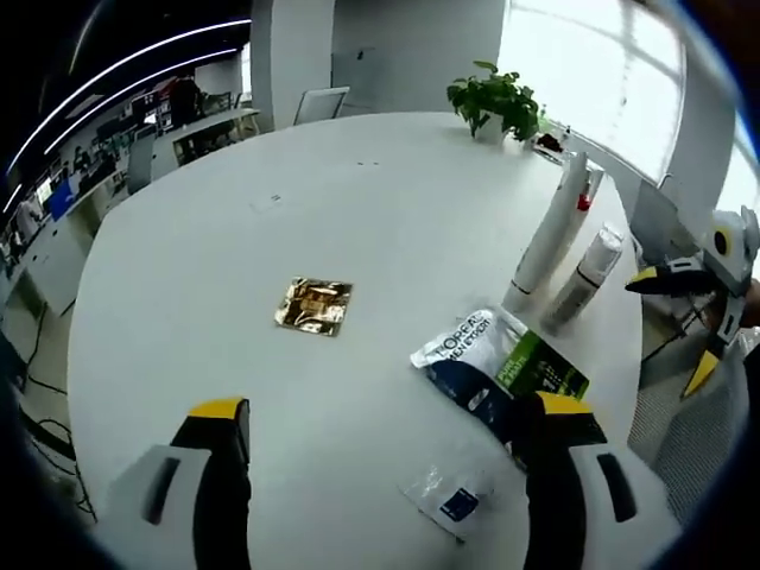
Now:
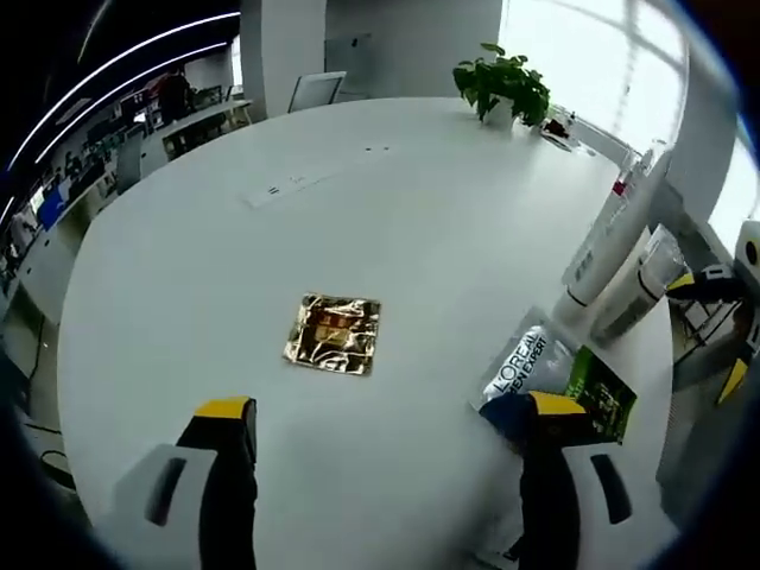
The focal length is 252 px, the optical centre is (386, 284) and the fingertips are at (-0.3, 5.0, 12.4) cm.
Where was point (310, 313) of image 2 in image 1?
[297, 290]
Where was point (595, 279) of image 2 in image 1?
[534, 269]
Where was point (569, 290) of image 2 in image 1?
[513, 280]
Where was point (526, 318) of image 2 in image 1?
[474, 304]
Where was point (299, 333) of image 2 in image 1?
[288, 304]
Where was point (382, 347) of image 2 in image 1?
[349, 317]
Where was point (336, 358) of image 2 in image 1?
[313, 322]
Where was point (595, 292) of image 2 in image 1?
[536, 281]
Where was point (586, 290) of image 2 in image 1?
[527, 279]
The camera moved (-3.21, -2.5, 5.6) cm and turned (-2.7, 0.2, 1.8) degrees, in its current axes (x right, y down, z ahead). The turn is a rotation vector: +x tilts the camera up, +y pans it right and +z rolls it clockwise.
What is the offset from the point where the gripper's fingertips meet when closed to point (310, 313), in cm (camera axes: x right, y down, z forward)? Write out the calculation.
In image 1: (297, 290)
Lens distortion: small
With the camera's turn undone = (297, 290) rotated by (2.7, -0.2, -1.8) degrees = (296, 281)
Parallax in y = 281 - 313 = -32 px
Pixels from centre = 281 - 284 = -3 px
Depth = (focal length · move down - pixels from centre · move ahead) / parallax = (252 · (-2.5) - (-3) · 5.6) / (-32) = (-630 - (-16.8)) / (-32) = -613.2 / (-32) = 19.2 cm
Right of the camera ≈ -6.0 cm
Down from the camera ≈ 2.3 cm
From the fingertips = (right, down, depth) - fingertips = (-6.0, 2.3, 19.2) - (-0.3, 5.0, 12.4) = (-5.7, -2.7, 6.8) cm
Between the fingers? no
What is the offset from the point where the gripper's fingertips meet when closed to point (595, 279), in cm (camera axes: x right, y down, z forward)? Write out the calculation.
In image 1: (534, 269)
Lens distortion: too large to triangulate
Depth ≈ 15.0 cm
Right of the camera ≈ 16.9 cm
Down from the camera ≈ -0.4 cm
From the fingertips = (right, down, depth) - fingertips = (16.9, -0.4, 15.0) - (-0.3, 5.0, 12.4) = (17.2, -5.4, 2.6) cm
Between the fingers? no
